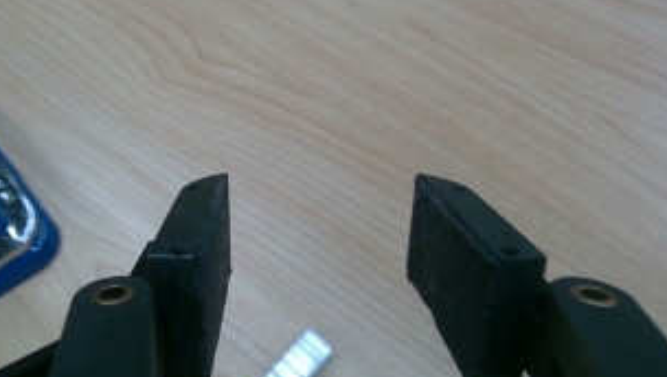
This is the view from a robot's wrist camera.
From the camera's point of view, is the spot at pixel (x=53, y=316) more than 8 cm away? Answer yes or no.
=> Yes.
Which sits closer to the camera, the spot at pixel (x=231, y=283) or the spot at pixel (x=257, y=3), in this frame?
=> The spot at pixel (x=231, y=283).
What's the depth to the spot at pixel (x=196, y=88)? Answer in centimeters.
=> 24.2 cm.
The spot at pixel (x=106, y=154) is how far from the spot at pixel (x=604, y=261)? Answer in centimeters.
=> 22.7 cm.
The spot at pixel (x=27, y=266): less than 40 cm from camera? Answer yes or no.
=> Yes.
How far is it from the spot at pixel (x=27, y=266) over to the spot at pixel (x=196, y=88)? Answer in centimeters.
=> 11.8 cm.
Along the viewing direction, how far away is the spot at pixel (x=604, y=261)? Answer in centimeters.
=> 21.8 cm.
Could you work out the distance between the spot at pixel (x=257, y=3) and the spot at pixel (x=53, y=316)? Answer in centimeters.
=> 20.8 cm.
